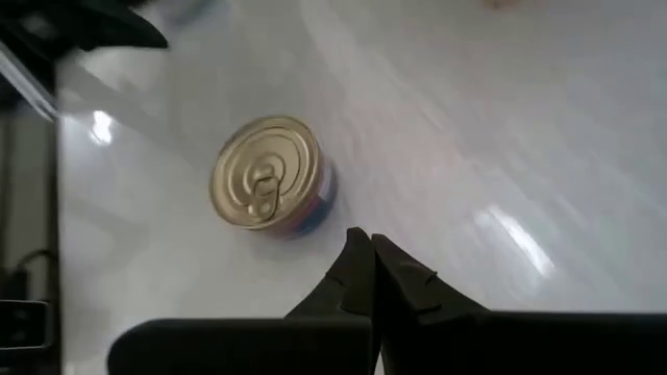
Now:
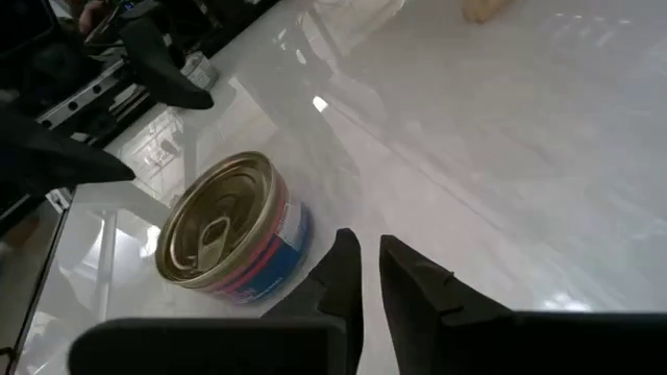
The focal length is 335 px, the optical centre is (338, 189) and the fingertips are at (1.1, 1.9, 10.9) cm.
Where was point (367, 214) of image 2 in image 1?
[382, 177]
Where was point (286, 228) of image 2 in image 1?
[323, 188]
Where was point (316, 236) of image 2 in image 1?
[340, 191]
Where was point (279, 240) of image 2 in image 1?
[318, 197]
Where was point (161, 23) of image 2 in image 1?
out of view
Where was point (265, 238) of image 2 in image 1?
[310, 197]
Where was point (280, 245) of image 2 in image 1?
[318, 201]
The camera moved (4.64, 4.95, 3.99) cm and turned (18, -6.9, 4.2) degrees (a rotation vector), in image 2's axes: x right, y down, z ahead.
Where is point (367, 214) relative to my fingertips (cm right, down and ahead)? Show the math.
Match in image 1: (382, 177)
Lens distortion: small
Without the rotation = (382, 177) rotated by (-18, 6.9, -4.2) degrees = (430, 281)
Disparity in y = 281 − 214 = 67 px
Pixels from centre = 281 − 189 = 92 px
Depth = (focal length × move down − pixels from centre × move ahead) / disparity = (335 × 4.95 − 92 × 3.99) / 67 = (1658.25 − 367.08) / 67 = 1291.17 / 67 = 19.3 cm
Right of the camera = (x − centre x) × depth / focal length = (367 − 338) × 19.3 / 335 = 1.7 cm
Down from the camera = (y − centre y) × depth / focal length = (214 − 189) × 19.3 / 335 = 1.4 cm
From the fingertips = (right, down, depth) − fingertips = (1.7, 1.4, 19.3) − (1.1, 1.9, 10.9) = (0.6, -0.5, 8.4) cm
Between the fingers? no
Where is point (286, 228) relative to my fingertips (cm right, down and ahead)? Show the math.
Match in image 1: (323, 188)
Lens distortion: small
Without the rotation = (323, 188) rotated by (-18, 6.9, -4.2) degrees = (368, 297)
Disparity in x = 368 − 286 = 82 px
Pixels from centre = 368 − 338 = 30 px
Depth = (focal length × move right − pixels from centre × move ahead) / disparity = (335 × 4.64 − 30 × 3.99) / 82 = (1554.4 − 119.7) / 82 = 1434.7 / 82 = 17.5 cm
Right of the camera = (x − centre x) × depth / focal length = (286 − 338) × 17.5 / 335 = -2.7 cm
Down from the camera = (y − centre y) × depth / focal length = (228 − 189) × 17.5 / 335 = 2.0 cm
From the fingertips = (right, down, depth) − fingertips = (-2.7, 2.0, 17.5) − (1.1, 1.9, 10.9) = (-3.8, 0.1, 6.6) cm
Between the fingers? no
